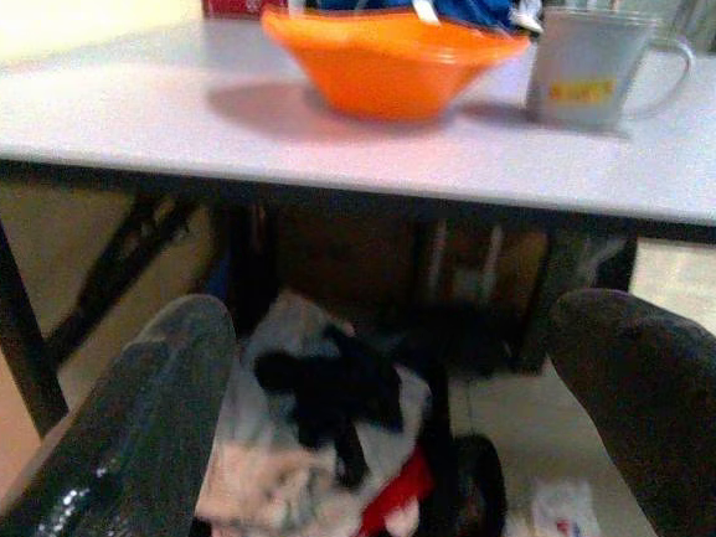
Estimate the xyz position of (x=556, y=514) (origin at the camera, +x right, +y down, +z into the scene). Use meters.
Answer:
(0.328, 0.406, 0.823)

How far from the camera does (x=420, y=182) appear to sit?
0.863ft

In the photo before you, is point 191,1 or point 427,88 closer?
point 427,88

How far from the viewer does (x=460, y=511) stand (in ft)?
2.221

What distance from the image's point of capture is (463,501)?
0.689 metres

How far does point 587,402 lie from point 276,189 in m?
0.209

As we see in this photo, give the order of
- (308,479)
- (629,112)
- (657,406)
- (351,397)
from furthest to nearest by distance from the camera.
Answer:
(351,397) > (308,479) > (629,112) > (657,406)

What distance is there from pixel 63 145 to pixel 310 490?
463 mm

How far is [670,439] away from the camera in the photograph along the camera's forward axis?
0.069 meters

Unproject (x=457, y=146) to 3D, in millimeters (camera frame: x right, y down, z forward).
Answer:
(63, -77, 318)

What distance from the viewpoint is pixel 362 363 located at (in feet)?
2.487

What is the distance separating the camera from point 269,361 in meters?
0.740

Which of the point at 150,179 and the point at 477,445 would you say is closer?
the point at 150,179

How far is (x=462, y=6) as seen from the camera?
912 mm

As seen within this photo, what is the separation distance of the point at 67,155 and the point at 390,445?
542mm

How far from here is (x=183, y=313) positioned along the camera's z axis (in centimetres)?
8.5

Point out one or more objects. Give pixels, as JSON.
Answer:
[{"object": "bowl", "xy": [384, 57]}]
